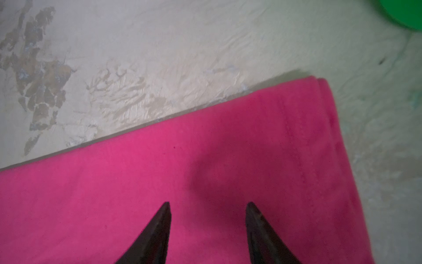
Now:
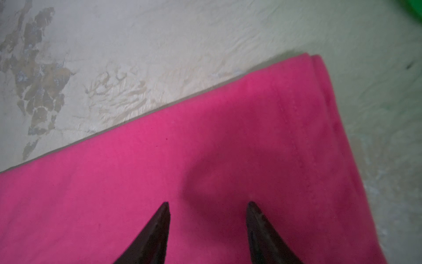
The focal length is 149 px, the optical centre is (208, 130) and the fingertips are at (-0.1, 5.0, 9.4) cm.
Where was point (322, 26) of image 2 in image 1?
[306, 26]
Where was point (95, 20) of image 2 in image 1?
[96, 19]
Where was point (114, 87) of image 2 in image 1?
[115, 83]
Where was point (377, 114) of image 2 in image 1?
[354, 105]
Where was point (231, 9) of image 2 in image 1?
[224, 10]
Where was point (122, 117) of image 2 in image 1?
[122, 111]
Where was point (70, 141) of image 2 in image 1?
[72, 137]
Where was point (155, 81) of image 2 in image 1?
[154, 77]
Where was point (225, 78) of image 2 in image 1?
[219, 74]
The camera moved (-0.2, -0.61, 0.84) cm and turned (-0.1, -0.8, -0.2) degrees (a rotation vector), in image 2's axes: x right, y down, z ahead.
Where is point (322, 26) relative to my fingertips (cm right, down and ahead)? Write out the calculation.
Match in image 1: (306, 26)
Lens distortion: small
Corrected for the turn = (306, 26) rotated by (0.1, 0.8, 0.2) degrees = (309, 25)
Parallax in x = 309 - 322 = -13 px
Pixels from centre = 309 - 208 = 101 px
Depth = (focal length · move right - pixels from centre · move ahead) / parallax = (149 · (-0.2) - 101 · 0.84) / (-13) = (-29.8 - 84.84) / (-13) = -114.64 / (-13) = 8.8 cm
Right of the camera ≈ 6.8 cm
Down from the camera ≈ -5.8 cm
Offset = (right, down, depth) - fingertips = (6.8, -5.8, 8.8) - (-0.1, 5.0, 9.4) = (6.9, -10.8, -0.6) cm
Between the fingers? no
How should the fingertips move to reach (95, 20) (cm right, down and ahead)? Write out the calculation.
Match in image 1: (96, 19)
Lens distortion: small
Corrected for the turn = (96, 19) rotated by (0.1, 0.8, 0.2) degrees = (99, 19)
Parallax in x = 99 - 95 = 4 px, too small to triangulate
Estimated depth ≈ 15.4 cm
Right of the camera ≈ -11.7 cm
Down from the camera ≈ -10.8 cm
Offset = (right, down, depth) - fingertips = (-11.7, -10.8, 15.4) - (-0.1, 5.0, 9.4) = (-11.6, -15.8, 6.0) cm
Between the fingers? no
